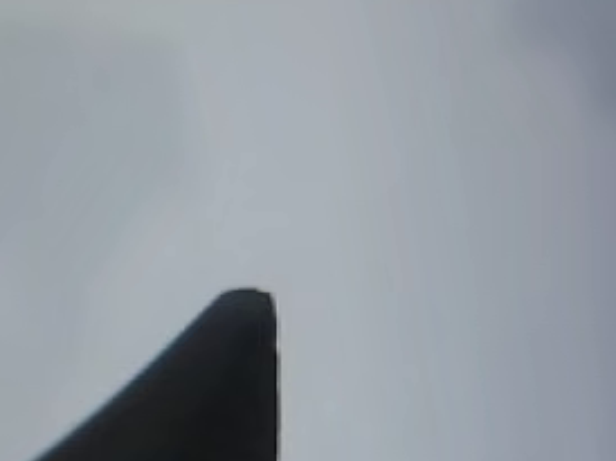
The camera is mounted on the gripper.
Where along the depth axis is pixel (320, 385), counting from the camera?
31.5 cm
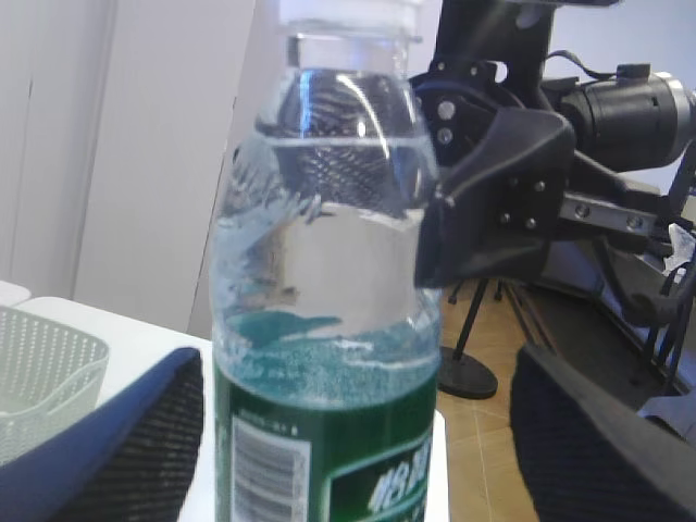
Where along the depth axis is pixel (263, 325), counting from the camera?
11.4 cm
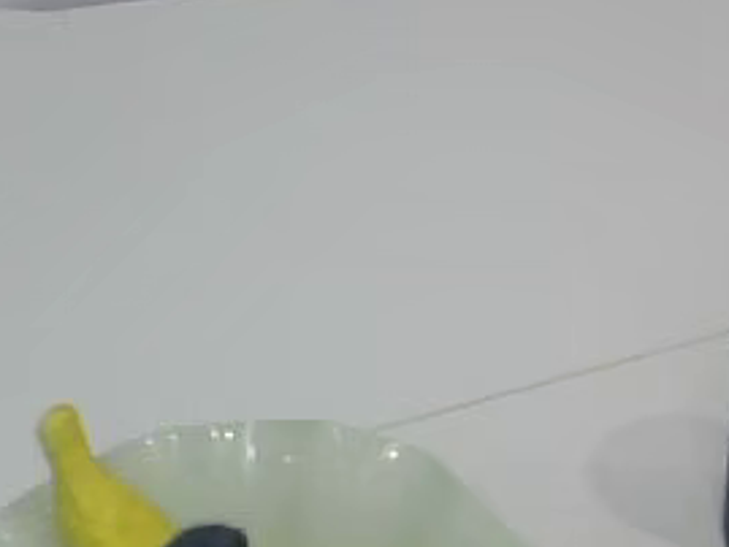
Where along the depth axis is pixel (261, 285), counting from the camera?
76.4 cm
